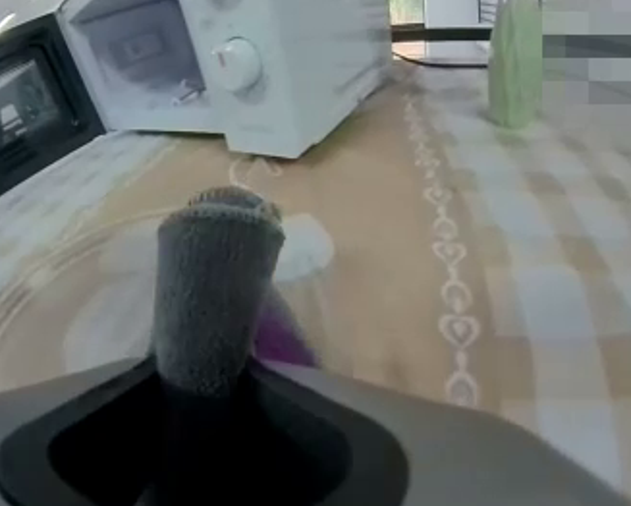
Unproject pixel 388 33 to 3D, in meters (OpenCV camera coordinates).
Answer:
(0.125, -0.294, 0.359)

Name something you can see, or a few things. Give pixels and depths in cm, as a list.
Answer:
- rolled dark grey cloth [217,281]: 7.8 cm

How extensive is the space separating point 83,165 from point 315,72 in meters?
0.367

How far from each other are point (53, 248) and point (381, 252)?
0.272 meters

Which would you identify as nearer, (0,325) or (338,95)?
(0,325)

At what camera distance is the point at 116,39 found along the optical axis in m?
0.352

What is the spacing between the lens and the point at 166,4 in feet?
1.298

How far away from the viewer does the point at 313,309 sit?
15.0 cm

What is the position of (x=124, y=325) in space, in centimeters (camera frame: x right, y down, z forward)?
(-10.5, 4.6, 14.0)

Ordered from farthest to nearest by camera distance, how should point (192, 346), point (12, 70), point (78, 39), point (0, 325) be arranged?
1. point (78, 39)
2. point (12, 70)
3. point (0, 325)
4. point (192, 346)

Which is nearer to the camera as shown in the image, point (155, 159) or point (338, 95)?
point (338, 95)

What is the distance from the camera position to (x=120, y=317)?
0.144 m

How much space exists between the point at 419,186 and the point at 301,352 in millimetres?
148

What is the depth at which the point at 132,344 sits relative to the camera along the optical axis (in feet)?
0.434

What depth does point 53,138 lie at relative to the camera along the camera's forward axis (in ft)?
1.054

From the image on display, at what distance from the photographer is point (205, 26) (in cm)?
17.4

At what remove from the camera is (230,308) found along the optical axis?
0.082 metres

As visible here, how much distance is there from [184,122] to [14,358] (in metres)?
0.319
